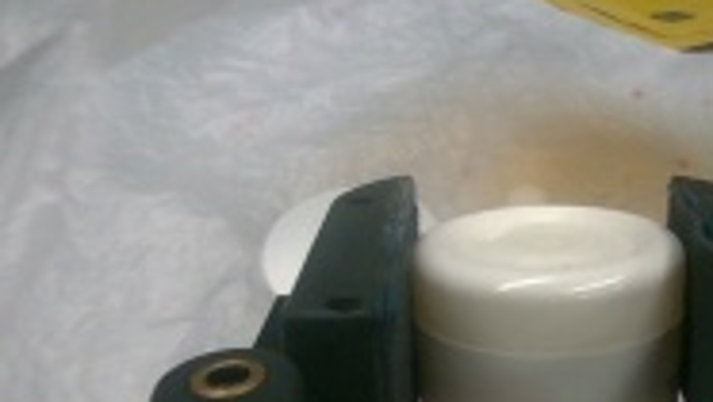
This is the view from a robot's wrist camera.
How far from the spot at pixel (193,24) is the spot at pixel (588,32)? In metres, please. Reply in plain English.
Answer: Straight-line distance, the spot at pixel (588,32) to the spot at pixel (193,24): 0.147m.
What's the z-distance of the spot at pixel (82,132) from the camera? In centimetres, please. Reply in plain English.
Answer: The distance between the lens and the spot at pixel (82,132) is 29.0cm.
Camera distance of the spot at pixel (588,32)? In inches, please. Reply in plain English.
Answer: The spot at pixel (588,32) is at a depth of 12.8in.
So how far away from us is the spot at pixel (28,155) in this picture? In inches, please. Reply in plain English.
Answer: Seen from the camera, the spot at pixel (28,155) lies at a depth of 11.3in.
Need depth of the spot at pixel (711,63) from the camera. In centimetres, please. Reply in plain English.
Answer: From where the picture was taken, the spot at pixel (711,63) is about 30.6cm away.
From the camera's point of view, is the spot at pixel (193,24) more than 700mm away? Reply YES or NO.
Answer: NO
